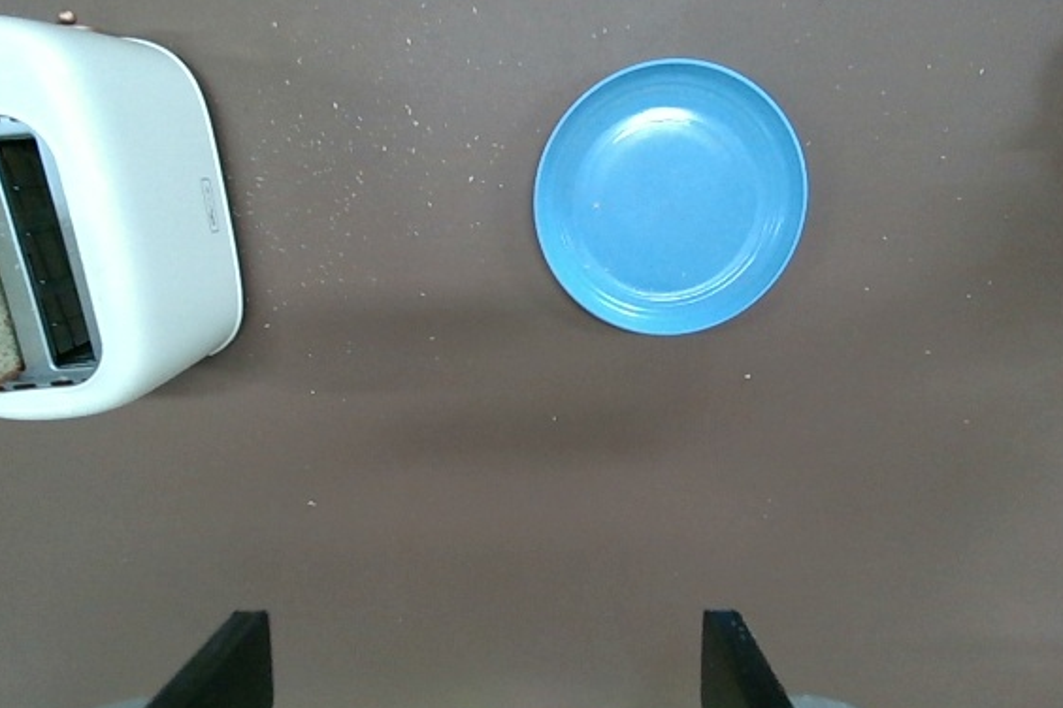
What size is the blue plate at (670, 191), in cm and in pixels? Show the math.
Real size: about 19.7 cm
Edge pixels: (670, 61), (670, 334)
Size in pixels = 334 - 61 = 273 px
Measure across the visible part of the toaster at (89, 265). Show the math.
Real size: about 21.0 cm
Edge pixels: (51, 25), (113, 408)
Size in pixels = sqrt((113 - 51)^2 + (408 - 25)^2) = 388 px
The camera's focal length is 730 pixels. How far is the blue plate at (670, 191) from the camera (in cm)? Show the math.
Depth = focal length * real size / size in pixels = 730 * 19.7 / 273 = 52.7 cm
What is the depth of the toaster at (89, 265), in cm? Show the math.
Depth = focal length * real size / size in pixels = 730 * 21.0 / 388 = 39.5 cm
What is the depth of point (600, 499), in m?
0.624
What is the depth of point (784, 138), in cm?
51.8
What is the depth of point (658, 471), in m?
0.617
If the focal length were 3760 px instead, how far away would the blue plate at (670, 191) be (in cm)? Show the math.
Depth = focal length * real size / size in pixels = 3760 * 19.7 / 273 = 271.3 cm
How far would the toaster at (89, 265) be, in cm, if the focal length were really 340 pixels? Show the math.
Depth = focal length * real size / size in pixels = 340 * 21.0 / 388 = 18.4 cm
